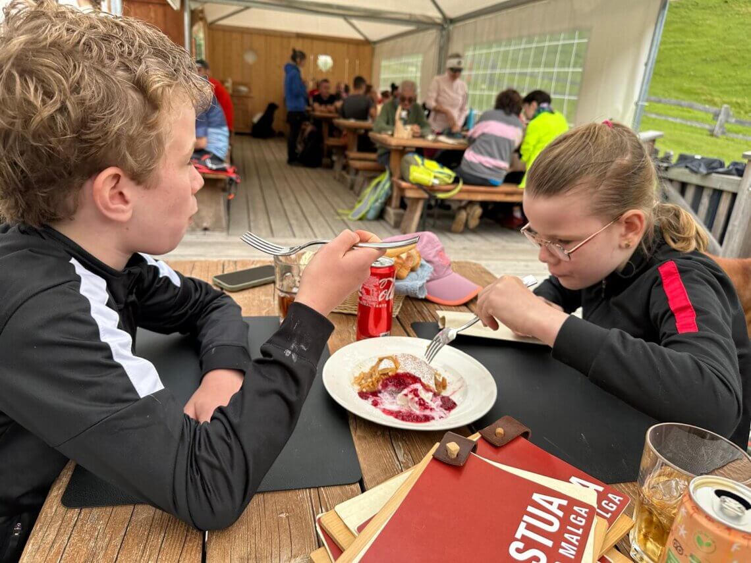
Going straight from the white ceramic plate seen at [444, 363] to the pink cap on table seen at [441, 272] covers 353 mm.
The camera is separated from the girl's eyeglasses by 942 mm.
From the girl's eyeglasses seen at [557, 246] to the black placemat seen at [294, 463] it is 491 mm.
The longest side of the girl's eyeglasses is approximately 136 mm.
